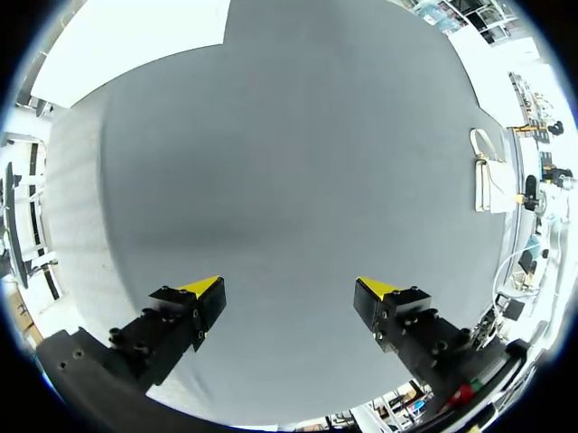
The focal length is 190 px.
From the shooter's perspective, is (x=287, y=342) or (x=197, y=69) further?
(x=287, y=342)

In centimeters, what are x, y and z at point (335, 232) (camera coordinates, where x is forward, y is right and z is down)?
(25.8, 6.5, 2.4)

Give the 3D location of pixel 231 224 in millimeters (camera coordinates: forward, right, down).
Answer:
(234, -72, 11)

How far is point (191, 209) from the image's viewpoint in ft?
0.733

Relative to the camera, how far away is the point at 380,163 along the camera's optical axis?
257 millimetres

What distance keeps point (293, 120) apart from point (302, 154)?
0.160 ft

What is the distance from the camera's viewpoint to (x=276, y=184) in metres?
0.237

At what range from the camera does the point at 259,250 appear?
0.245 metres

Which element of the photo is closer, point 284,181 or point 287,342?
point 284,181

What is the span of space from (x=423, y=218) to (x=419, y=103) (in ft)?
0.739

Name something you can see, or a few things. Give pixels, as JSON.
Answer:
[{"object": "bag", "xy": [492, 185]}]

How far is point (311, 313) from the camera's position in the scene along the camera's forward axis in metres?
0.271

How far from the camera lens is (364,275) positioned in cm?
27.7

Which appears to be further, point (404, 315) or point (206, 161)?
point (206, 161)

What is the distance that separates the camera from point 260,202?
0.777 ft

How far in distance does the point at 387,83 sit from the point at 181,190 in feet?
1.219

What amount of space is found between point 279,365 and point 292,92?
1.511 ft

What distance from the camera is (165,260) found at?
0.225 meters
